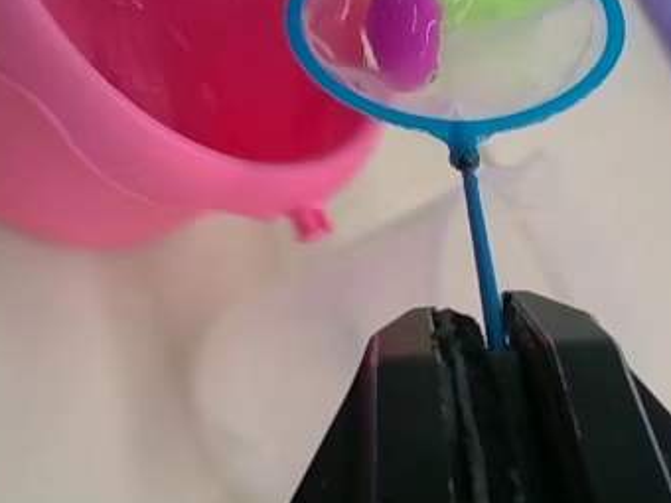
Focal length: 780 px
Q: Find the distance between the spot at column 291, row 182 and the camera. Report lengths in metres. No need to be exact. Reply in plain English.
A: The depth of the spot at column 291, row 182 is 0.19 metres.
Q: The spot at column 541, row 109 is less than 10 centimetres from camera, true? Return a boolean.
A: false
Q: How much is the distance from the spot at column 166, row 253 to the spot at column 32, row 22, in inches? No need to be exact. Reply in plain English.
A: The actual distance between the spot at column 166, row 253 and the spot at column 32, row 22 is close to 4 inches.
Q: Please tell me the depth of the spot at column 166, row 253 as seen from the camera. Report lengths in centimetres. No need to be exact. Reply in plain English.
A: The depth of the spot at column 166, row 253 is 25 centimetres.
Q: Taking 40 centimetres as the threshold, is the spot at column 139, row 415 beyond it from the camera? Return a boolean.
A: false
